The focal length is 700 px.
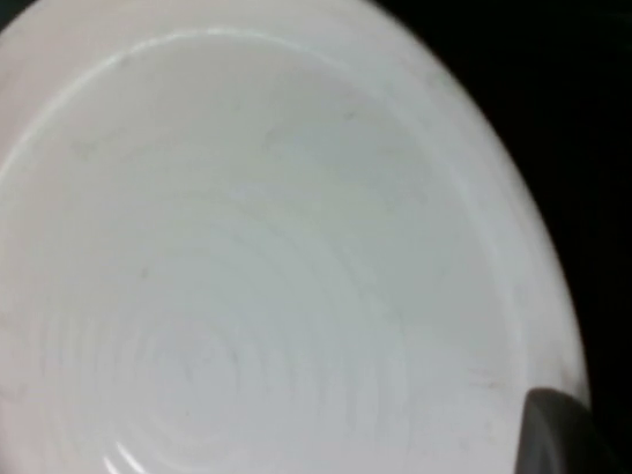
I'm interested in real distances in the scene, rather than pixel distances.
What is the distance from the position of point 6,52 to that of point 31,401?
0.328 ft

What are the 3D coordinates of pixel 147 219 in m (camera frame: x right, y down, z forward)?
(-0.044, -0.005, 0.180)

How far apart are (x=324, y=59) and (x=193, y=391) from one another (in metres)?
0.089

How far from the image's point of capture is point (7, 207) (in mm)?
205

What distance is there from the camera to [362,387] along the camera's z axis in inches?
6.17

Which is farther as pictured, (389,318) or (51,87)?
(51,87)

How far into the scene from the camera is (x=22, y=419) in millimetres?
208

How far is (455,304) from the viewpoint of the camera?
0.145 m

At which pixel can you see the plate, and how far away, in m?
(246, 261), 0.168 m

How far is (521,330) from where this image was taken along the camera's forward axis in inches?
5.43

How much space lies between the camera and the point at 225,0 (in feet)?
0.530

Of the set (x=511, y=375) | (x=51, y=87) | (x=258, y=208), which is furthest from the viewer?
(x=51, y=87)

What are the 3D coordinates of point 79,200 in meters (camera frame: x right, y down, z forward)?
(-0.065, -0.010, 0.191)

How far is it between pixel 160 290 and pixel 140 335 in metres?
0.015

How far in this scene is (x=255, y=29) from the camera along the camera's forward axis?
160 millimetres

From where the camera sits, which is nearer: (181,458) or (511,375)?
(511,375)

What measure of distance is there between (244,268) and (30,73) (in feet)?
0.271

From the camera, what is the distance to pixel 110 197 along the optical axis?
0.608 feet
